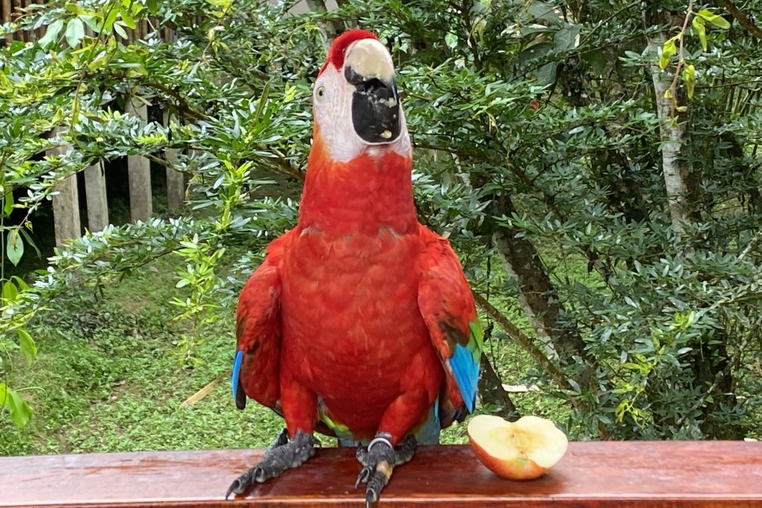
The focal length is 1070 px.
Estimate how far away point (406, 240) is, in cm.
75.3
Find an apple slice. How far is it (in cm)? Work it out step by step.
Position in the image: (517, 444)
Edge pixels: (468, 438), (565, 452)
Apparent size = sqrt((565 - 468)^2 + (452 - 438)^2) = 98 px
Real size: about 6.8 cm
Depth = focal length * real size / apparent size = 1070 * 6.8 / 98 = 74.2 cm
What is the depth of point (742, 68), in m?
0.94
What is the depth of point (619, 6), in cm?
107.3
